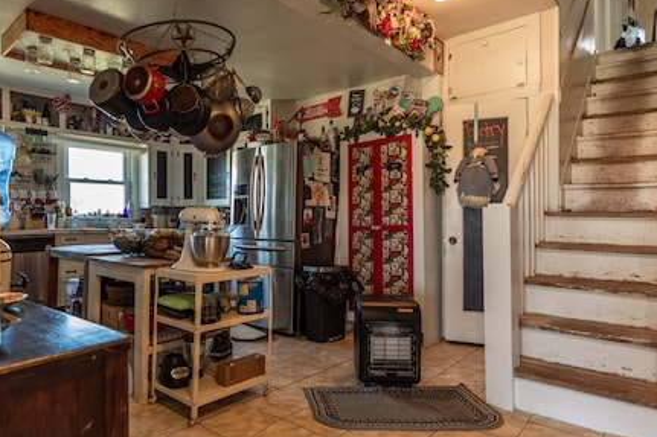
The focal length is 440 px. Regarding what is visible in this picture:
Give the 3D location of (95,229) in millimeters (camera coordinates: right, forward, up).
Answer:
(-2876, 5009, -132)

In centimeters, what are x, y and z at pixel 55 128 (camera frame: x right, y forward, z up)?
(-326, 478, 107)

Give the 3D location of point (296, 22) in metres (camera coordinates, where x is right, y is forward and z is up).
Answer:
(-0.24, 3.02, 1.37)

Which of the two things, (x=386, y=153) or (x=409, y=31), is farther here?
(x=386, y=153)

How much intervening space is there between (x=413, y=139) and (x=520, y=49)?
3.56 feet

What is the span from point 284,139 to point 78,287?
7.89 feet

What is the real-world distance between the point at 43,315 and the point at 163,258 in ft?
5.85

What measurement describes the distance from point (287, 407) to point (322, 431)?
338mm

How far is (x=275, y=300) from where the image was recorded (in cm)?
433

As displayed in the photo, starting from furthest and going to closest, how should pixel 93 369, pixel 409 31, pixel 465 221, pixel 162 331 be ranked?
pixel 465 221 → pixel 409 31 → pixel 162 331 → pixel 93 369

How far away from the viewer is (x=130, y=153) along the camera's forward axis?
568 cm

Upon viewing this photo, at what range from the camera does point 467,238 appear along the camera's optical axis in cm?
410

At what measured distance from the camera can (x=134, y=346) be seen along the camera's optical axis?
8.40 feet

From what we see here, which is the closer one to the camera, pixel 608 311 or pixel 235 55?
pixel 608 311

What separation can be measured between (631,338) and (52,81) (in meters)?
5.43

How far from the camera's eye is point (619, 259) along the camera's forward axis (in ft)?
10.1

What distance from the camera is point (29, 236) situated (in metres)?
4.24

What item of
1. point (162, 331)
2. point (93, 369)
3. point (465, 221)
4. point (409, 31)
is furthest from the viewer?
point (465, 221)

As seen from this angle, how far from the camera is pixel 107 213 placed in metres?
5.40

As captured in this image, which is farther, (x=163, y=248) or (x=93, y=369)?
(x=163, y=248)

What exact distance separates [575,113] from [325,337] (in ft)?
9.79

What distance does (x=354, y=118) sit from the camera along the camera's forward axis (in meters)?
4.59

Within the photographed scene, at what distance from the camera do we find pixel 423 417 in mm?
2569
